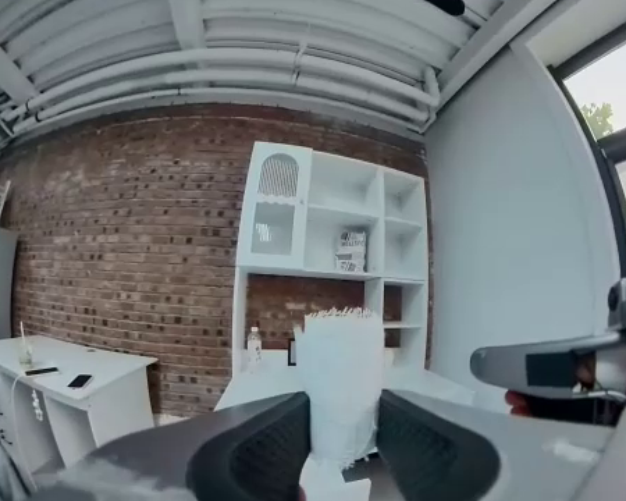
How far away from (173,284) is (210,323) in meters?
0.321

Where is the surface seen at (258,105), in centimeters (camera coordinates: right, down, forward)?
(-42.7, -110.9, 146.1)

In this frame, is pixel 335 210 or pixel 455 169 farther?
pixel 455 169

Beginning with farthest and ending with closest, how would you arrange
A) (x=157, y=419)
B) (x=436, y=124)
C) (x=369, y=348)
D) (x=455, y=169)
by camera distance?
(x=436, y=124) > (x=455, y=169) > (x=157, y=419) > (x=369, y=348)

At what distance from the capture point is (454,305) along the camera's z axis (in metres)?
1.154

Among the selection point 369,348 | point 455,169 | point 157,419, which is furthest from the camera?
point 455,169

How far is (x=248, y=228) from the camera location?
0.931m

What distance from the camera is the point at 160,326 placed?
3.435 feet

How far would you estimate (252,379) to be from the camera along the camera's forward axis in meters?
0.807

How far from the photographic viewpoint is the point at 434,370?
3.918 feet

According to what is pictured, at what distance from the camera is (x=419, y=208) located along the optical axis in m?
1.160

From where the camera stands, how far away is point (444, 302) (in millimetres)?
1245

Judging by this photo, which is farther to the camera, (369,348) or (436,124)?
(436,124)

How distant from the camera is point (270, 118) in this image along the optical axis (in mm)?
1442

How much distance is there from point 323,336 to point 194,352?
1307mm

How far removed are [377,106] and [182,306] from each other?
1845 mm

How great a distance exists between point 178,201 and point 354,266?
3.743ft

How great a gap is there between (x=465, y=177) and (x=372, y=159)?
0.667 m

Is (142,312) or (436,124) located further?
(436,124)

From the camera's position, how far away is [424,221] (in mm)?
1109

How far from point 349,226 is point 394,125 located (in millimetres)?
1030

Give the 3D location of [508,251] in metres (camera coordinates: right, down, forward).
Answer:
(1.008, -0.032, 0.833)

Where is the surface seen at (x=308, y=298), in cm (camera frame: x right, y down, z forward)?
(-3.1, 28.3, 121.4)
